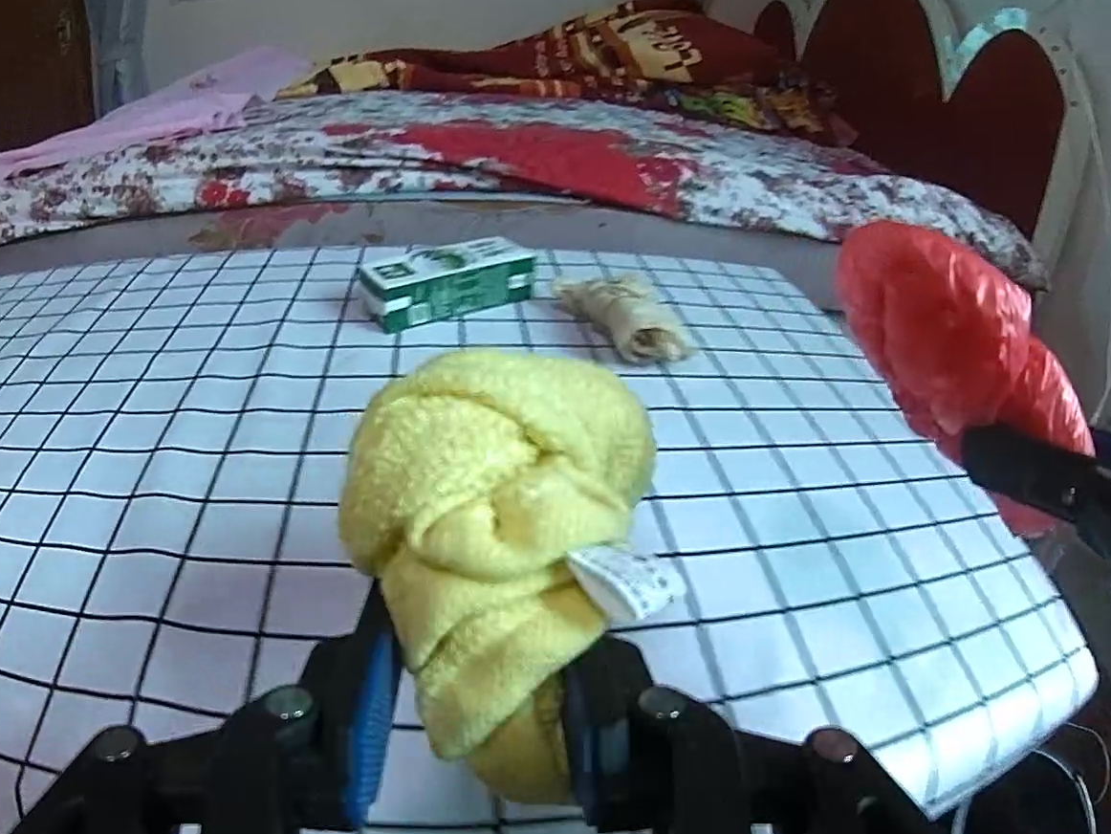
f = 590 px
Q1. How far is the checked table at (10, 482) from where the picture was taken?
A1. ~27.2 cm.

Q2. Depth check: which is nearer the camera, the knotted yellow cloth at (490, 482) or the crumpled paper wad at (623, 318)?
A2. The knotted yellow cloth.

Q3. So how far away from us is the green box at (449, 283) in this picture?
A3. ~41.8 cm.

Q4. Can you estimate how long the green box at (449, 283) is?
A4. ~14.3 cm.

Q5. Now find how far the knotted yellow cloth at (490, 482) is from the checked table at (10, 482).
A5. ~33.1 cm.

